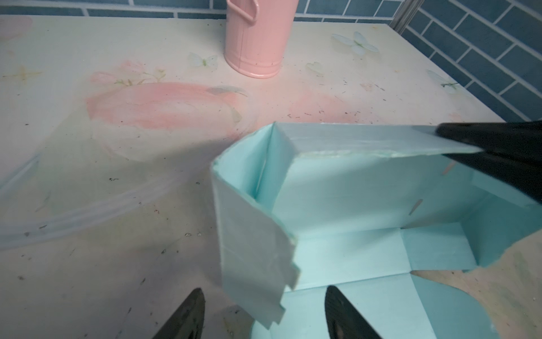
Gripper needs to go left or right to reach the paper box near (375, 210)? It's right for the paper box.
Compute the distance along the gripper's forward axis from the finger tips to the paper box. Estimated 7.9 cm.
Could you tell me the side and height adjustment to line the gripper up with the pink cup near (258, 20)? Move the gripper 0.3 cm to the left and 15.2 cm up.
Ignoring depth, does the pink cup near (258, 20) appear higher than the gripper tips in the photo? Yes.
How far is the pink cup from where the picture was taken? I'd estimate 23.6 cm.
